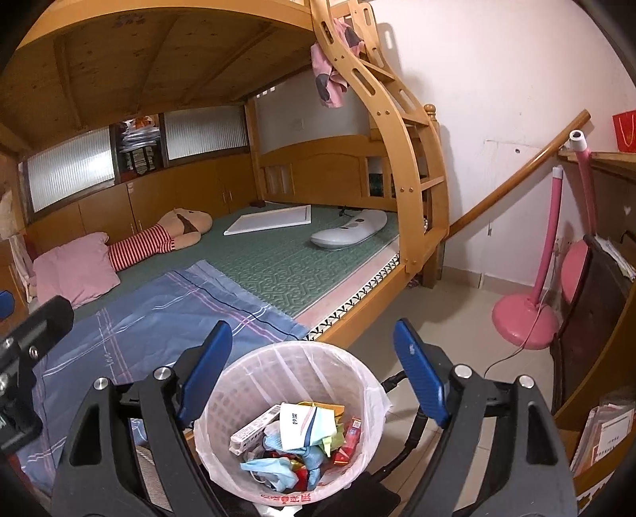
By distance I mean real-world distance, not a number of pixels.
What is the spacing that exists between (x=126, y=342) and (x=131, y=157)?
1.523 meters

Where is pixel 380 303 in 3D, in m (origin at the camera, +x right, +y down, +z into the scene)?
(0.201, 0.140, 0.735)

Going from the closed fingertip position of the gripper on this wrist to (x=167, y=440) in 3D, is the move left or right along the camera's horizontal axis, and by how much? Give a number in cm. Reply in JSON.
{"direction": "left", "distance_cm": 4.3}

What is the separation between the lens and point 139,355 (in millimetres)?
462

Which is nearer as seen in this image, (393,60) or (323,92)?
(323,92)

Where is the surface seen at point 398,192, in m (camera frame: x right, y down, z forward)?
(0.269, -0.211, 0.741)

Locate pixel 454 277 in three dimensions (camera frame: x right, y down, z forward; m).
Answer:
(0.789, 0.110, 1.233)

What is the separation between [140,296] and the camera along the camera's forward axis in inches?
29.47

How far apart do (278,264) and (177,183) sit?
1.209 metres

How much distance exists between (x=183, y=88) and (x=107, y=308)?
1345 millimetres

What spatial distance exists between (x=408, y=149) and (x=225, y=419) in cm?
82.1

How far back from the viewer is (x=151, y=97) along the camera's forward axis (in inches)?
41.08

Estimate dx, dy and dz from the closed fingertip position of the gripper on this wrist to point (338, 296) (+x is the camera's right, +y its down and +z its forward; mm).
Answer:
(62, 68, 532)

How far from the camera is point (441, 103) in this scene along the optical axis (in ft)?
3.058

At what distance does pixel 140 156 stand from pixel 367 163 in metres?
1.617

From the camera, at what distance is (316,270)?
79.7cm

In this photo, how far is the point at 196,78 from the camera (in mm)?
1032

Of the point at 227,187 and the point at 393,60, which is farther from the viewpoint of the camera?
the point at 227,187

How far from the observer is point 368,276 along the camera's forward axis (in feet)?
2.443

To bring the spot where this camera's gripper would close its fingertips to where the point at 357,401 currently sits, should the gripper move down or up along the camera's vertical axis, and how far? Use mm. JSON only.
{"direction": "down", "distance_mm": 207}

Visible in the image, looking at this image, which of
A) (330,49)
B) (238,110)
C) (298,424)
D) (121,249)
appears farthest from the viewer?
(238,110)

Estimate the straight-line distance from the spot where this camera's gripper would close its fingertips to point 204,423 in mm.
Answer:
317

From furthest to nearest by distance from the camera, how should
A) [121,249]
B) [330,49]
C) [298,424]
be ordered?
[121,249] → [330,49] → [298,424]

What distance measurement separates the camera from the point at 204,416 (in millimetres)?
295

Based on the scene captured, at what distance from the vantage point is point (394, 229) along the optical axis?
1042 millimetres

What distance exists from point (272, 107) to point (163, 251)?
4.411 feet

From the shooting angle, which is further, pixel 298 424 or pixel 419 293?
pixel 419 293
